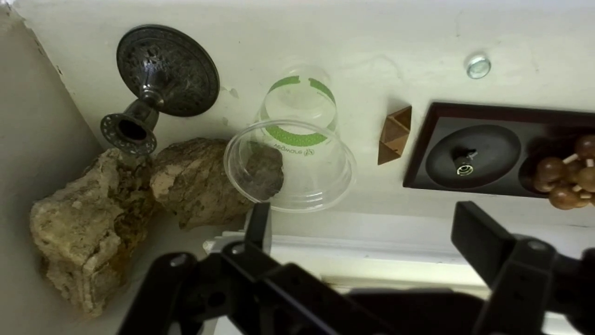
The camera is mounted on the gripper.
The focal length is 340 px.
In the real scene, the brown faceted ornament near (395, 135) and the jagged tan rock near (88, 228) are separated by 29.7 cm, point to point.
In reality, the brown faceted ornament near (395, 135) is 2.4 cm wide.
